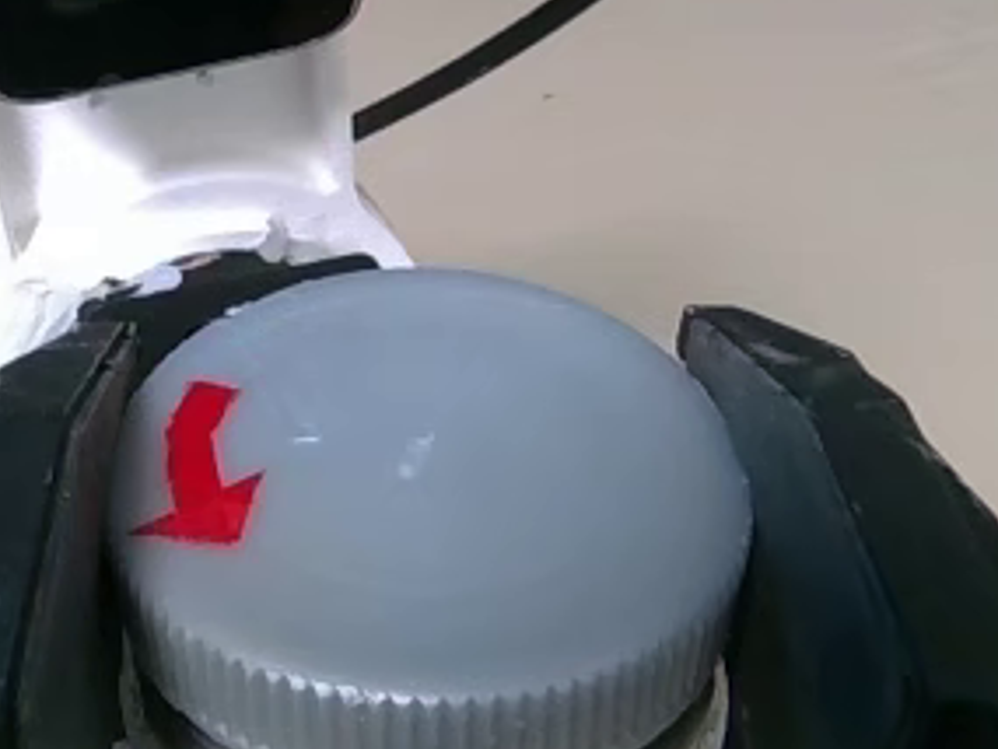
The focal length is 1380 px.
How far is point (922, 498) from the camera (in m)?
0.096
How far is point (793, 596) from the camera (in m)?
0.101
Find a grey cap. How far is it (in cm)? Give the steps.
Location: (435, 512)
Endpoints: (113, 532), (747, 532)
Apparent span = 747 - 113 = 634 px
Real span: about 5.0 cm
Distance = focal length * real span / apparent span = 1380 * 5.0 / 634 = 10.9 cm
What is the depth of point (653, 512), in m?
0.107
